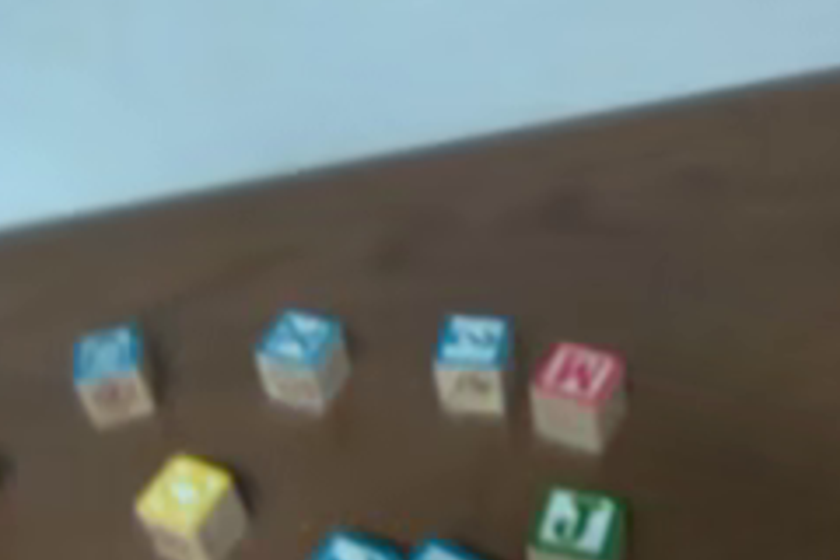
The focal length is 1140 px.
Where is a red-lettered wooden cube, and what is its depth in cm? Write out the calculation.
Position in the image: (575, 390)
Endpoints: (533, 381), (626, 412)
Span in pixels = √((626 − 533)² + (412 − 381)²) = 98 px
Real span ≈ 4.1 cm
Distance from the camera = focal length × real span ÷ span in pixels = 1140 × 4.1 ÷ 98 = 47.7 cm
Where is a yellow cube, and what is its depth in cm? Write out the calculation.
Position in the image: (187, 505)
Endpoints: (156, 548), (230, 474)
Span in pixels = √((230 − 156)² + (548 − 474)²) = 105 px
Real span ≈ 4.2 cm
Distance from the camera = focal length × real span ÷ span in pixels = 1140 × 4.2 ÷ 105 = 45.6 cm
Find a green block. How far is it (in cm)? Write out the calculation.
Position in the image: (586, 519)
Endpoints: (537, 516), (623, 533)
Span in pixels = √((623 − 537)² + (533 − 516)²) = 88 px
Real span ≈ 3.1 cm
Distance from the camera = focal length × real span ÷ span in pixels = 1140 × 3.1 ÷ 88 = 40.2 cm
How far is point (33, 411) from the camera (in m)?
0.55
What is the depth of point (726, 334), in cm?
51.8
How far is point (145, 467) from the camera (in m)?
0.51
